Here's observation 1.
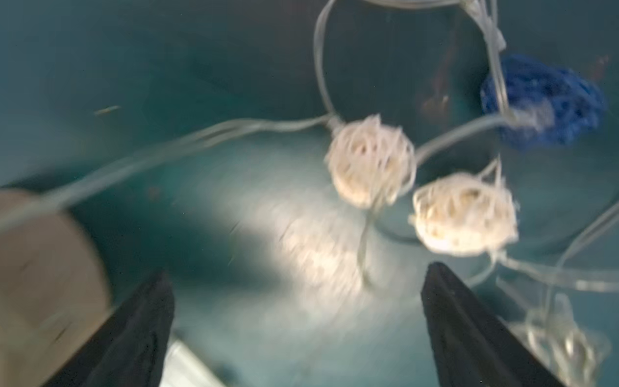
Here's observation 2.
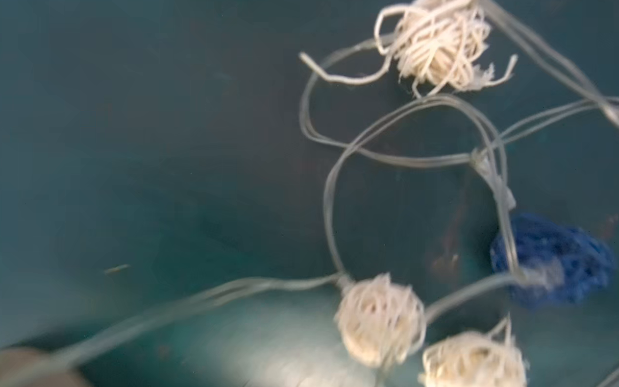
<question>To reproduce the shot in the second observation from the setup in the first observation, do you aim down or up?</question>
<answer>up</answer>
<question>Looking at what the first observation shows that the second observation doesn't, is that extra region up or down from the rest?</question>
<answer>down</answer>
